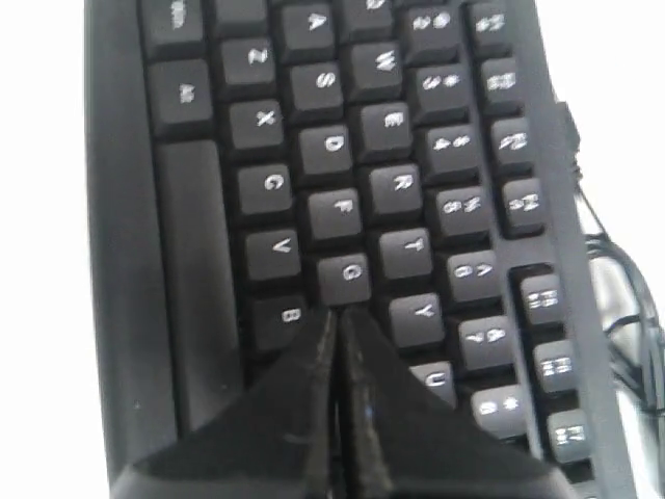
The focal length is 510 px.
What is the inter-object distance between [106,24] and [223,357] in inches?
4.00

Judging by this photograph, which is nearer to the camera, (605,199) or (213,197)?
(213,197)

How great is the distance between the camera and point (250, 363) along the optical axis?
0.140m

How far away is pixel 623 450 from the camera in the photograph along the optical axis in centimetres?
14.9

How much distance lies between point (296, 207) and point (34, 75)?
9.3 centimetres

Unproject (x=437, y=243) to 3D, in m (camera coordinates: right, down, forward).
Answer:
(0.031, 0.005, 0.151)

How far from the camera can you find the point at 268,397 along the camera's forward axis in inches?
2.98

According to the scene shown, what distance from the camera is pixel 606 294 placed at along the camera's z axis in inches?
7.02

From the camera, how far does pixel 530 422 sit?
14.6cm

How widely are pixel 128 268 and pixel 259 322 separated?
0.039m

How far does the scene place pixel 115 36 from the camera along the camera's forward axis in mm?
150

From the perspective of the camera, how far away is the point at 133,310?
140 millimetres

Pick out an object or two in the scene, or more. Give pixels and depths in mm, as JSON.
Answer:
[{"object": "keyboard", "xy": [197, 260], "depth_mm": 141}]

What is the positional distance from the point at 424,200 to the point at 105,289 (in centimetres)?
9.4

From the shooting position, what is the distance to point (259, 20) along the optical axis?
152mm

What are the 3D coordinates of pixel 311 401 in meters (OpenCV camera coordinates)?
(-0.003, 0.025, 0.075)

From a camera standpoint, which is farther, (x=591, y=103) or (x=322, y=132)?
(x=591, y=103)

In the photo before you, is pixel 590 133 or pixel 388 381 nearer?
pixel 388 381
